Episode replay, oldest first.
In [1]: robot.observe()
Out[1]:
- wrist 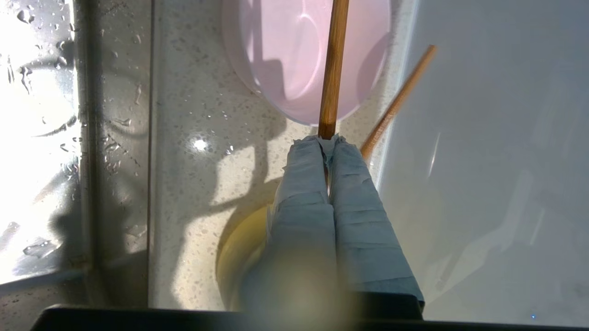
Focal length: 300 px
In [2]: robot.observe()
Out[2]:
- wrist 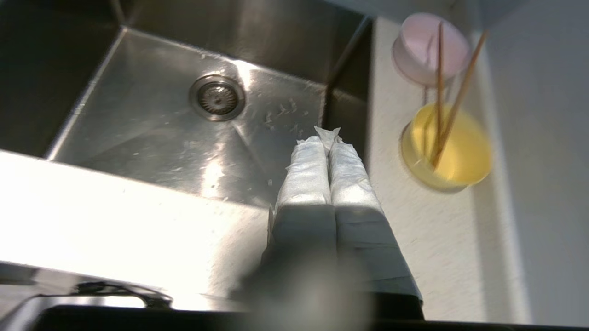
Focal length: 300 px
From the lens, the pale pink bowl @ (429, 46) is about forty-nine centimetres away.
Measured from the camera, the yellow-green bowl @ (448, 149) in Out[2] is forty-two centimetres away.
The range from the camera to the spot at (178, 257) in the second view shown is twenty-nine centimetres.
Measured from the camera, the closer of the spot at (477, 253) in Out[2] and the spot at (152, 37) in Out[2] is the spot at (477, 253) in Out[2].
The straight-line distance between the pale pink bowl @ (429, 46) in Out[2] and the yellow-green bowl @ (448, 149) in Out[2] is nineteen centimetres.
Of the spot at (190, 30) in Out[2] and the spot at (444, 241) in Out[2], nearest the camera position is the spot at (444, 241) in Out[2].
